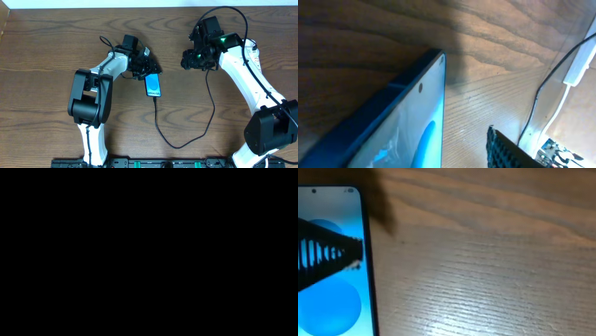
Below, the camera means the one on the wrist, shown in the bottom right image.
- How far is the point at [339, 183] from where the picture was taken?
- 240 mm
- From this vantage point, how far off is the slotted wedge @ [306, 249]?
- 194 mm
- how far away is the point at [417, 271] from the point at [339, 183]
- 97 mm
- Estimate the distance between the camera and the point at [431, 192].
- 231 mm
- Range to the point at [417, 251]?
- 241 mm
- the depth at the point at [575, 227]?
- 203 mm
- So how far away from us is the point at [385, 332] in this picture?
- 261 mm
